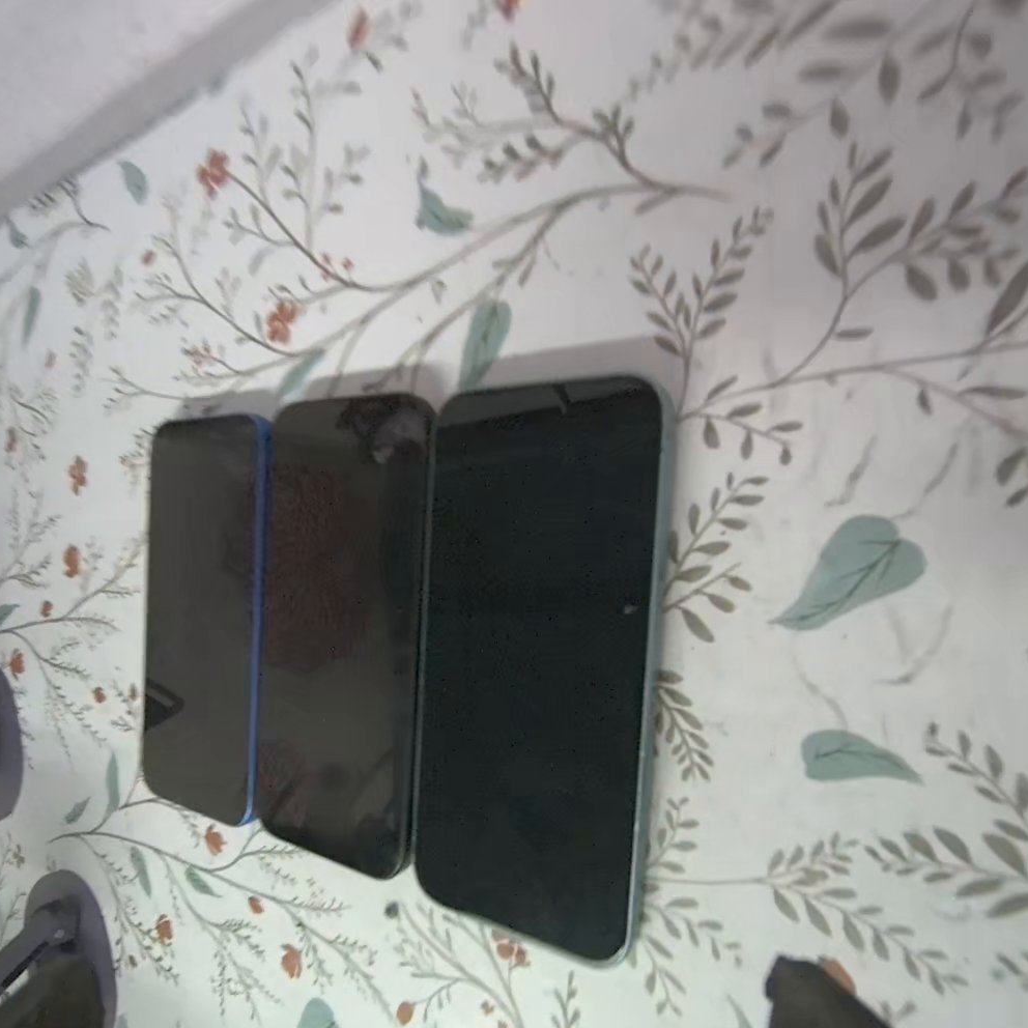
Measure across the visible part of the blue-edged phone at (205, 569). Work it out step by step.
Actual size: about 14.6 cm
Endpoints: (198, 811), (211, 418)
Size in the image = sqrt((211 - 198)^2 + (811 - 418)^2) = 393 px
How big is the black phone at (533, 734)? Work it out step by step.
Actual size: about 14.4 cm
Endpoints: (523, 933), (552, 384)
Size in the image = sqrt((552 - 523)^2 + (933 - 384)^2) = 550 px
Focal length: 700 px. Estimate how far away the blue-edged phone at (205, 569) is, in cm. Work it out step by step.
Depth = focal length * actual size / size in the image = 700 * 14.6 / 393 = 26.0 cm
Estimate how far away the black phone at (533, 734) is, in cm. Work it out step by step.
Depth = focal length * actual size / size in the image = 700 * 14.4 / 550 = 18.3 cm
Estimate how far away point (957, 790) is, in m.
0.147
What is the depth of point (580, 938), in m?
0.188
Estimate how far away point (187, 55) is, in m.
0.312
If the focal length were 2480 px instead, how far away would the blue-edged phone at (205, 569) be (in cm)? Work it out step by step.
Depth = focal length * actual size / size in the image = 2480 * 14.6 / 393 = 92.1 cm
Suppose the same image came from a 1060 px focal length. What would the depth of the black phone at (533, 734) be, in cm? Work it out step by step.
Depth = focal length * actual size / size in the image = 1060 * 14.4 / 550 = 27.8 cm
